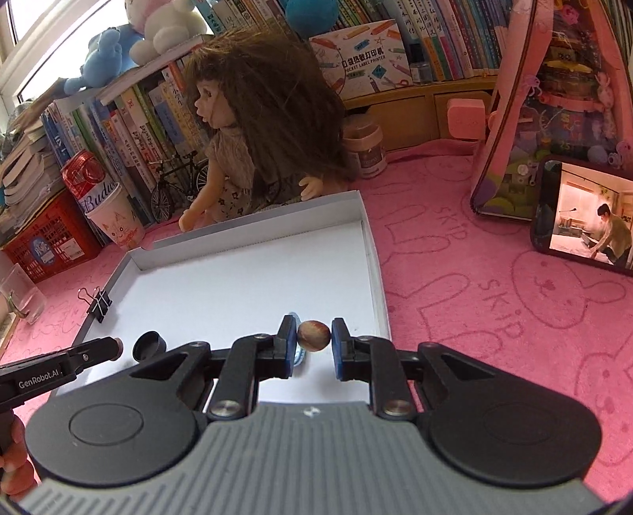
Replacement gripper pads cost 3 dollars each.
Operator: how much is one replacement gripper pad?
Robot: One replacement gripper pad costs 3 dollars.
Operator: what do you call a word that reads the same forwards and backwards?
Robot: It's called a palindrome.
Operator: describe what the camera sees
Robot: A gripper holds a small brown round object over a shallow white tray on a pink cloth, with a doll, books and toys behind it.
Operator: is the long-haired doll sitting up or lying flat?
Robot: The doll is sitting up.
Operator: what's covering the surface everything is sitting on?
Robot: A pink cloth with bunny designs.
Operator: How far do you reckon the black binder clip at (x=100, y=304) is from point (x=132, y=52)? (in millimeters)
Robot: 396 mm
